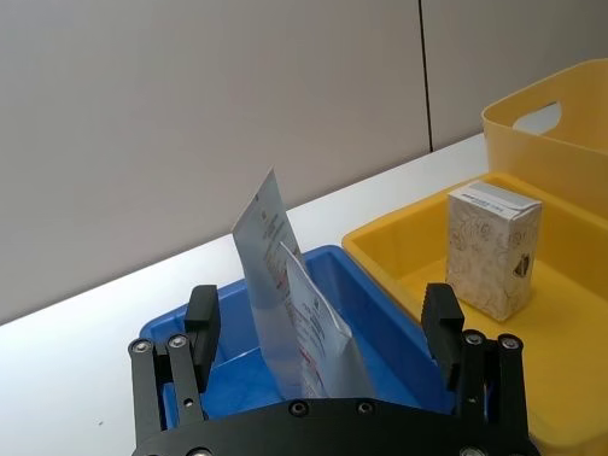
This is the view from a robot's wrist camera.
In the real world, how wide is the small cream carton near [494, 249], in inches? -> 2.7
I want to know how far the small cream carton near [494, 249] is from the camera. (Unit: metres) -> 0.355
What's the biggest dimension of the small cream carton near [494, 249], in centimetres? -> 10.3
